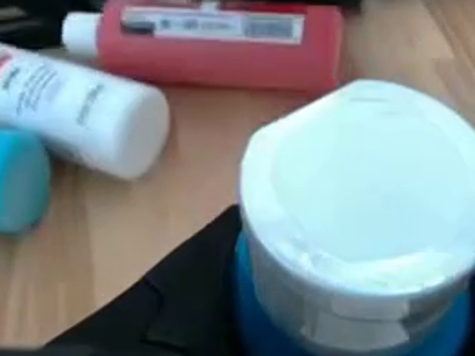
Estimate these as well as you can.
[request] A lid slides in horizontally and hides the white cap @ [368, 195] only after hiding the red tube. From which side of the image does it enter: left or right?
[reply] left
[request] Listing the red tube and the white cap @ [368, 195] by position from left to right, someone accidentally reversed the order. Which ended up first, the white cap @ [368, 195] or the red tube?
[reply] the white cap
